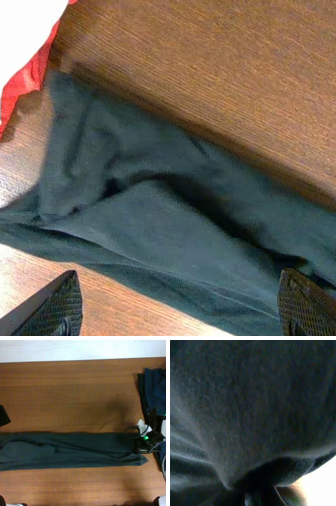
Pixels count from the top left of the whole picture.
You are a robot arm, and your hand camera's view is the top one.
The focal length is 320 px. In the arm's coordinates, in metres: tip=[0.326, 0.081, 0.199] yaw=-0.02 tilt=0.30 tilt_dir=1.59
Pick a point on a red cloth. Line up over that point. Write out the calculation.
Red cloth: pixel (7, 107)
Going straight down, the gripper lands at: (183, 177)
Error right in the picture ~ -0.162 m
Error up in the picture ~ 0.063 m
Picture right, in the arm's axes = (cos(yaw), sin(yaw)) = (cos(-0.02), sin(-0.02)) = (1.000, -0.020)
Picture up, in the arm's axes = (-sin(yaw), cos(yaw)) = (0.020, 1.000)
Move = error right * picture right + error up * picture up = -0.162 * (1.000, -0.020) + 0.063 * (0.020, 1.000) = (-0.161, 0.066) m
Goal = tip + move = (0.326, 0.081) + (-0.161, 0.066) = (0.165, 0.147) m
Distance to move = sqrt((-0.161)**2 + 0.066**2) = 0.174 m
Lined up before moving (within 0.02 m)? 0.174 >= 0.02, so no
